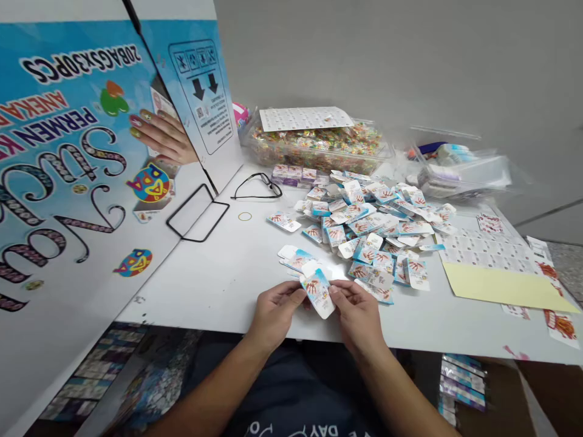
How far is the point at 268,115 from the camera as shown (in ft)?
1.969

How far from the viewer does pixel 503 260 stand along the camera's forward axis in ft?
1.537

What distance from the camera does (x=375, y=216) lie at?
424 mm

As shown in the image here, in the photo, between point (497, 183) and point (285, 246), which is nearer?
point (285, 246)

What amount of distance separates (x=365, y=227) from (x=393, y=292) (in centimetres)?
18.7

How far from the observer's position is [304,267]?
1.027ft

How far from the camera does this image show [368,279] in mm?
369

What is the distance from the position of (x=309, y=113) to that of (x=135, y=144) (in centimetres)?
52.6

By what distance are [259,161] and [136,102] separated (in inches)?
15.58

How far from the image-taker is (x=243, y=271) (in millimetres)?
395

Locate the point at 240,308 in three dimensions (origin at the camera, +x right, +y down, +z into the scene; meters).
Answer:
(-0.090, 0.212, 0.346)

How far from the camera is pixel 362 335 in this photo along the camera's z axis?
0.854 ft

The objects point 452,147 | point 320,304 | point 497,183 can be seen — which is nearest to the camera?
point 320,304

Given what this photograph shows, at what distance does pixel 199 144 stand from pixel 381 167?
25.71 inches

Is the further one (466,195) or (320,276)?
(466,195)

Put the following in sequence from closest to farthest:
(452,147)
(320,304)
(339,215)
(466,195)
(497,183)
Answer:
(320,304), (339,215), (497,183), (466,195), (452,147)

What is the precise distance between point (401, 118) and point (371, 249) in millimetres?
1214

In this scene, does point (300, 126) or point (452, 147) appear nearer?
point (300, 126)

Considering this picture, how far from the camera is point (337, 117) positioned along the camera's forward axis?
576mm

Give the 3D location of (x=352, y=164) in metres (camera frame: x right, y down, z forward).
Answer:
(0.189, -0.222, 0.583)

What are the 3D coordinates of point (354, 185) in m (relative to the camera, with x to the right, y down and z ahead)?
(0.148, -0.104, 0.439)

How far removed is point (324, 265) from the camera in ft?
1.364

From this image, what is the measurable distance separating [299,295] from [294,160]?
506 millimetres
